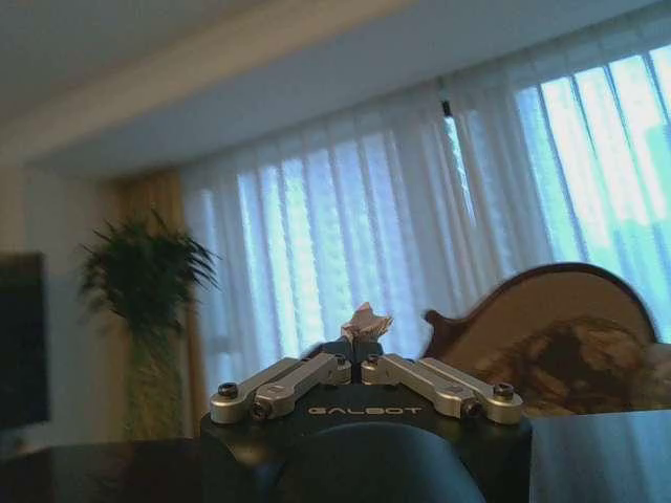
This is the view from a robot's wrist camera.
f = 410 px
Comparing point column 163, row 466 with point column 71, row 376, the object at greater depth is point column 71, row 376.
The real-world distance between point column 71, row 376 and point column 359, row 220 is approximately 2.02 m.
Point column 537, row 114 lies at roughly 2.32 m from the camera.
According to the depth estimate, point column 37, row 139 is 2.37 m from the camera.
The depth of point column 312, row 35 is 1.80 m.
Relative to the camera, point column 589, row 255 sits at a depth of 2.13 m.
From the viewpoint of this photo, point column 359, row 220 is 2.58 m away.
